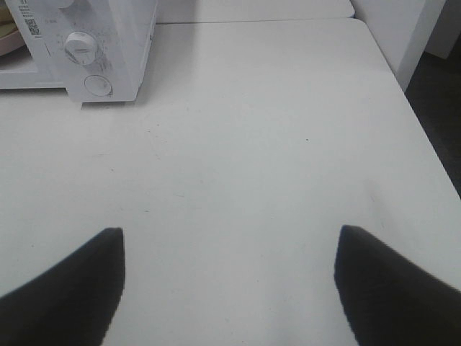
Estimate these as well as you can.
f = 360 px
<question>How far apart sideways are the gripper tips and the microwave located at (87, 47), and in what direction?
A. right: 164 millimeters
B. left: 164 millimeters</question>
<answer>B</answer>
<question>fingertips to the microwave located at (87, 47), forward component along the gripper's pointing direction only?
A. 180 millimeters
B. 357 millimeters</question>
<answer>B</answer>
